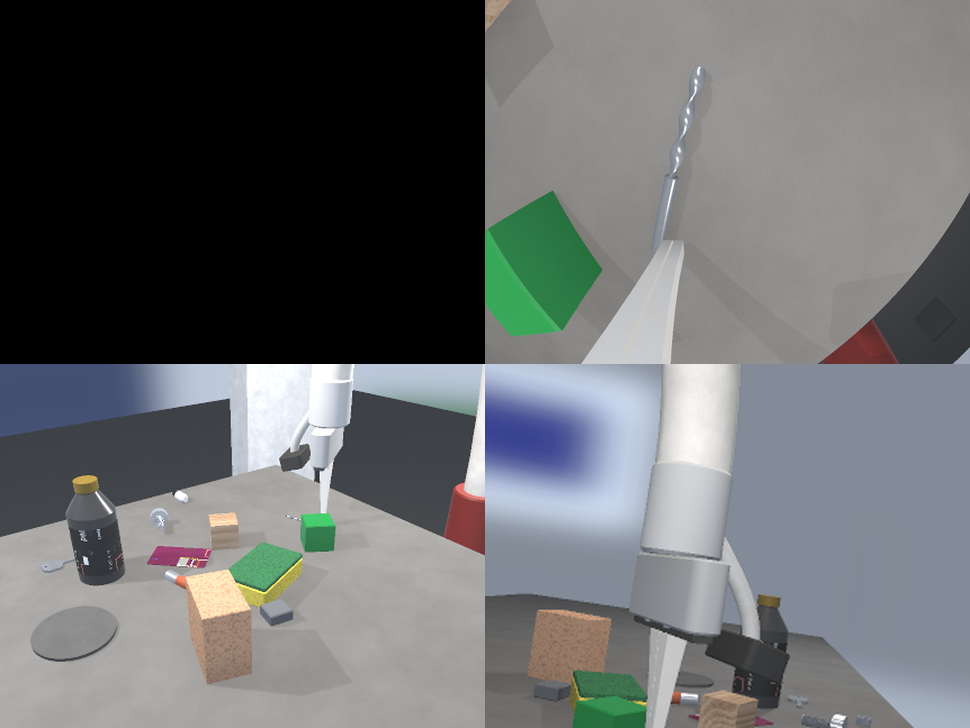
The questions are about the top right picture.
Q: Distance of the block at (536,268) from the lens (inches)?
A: Around 2.7 in.
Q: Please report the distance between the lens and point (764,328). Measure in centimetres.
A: Estimated at 11.7 cm.
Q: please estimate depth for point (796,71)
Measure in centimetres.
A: Roughly 8.3 cm.
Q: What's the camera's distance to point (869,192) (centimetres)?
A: 9.6 cm.
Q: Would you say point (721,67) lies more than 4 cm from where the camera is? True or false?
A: true
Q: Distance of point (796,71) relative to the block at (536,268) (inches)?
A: Roughly 4.6 in.
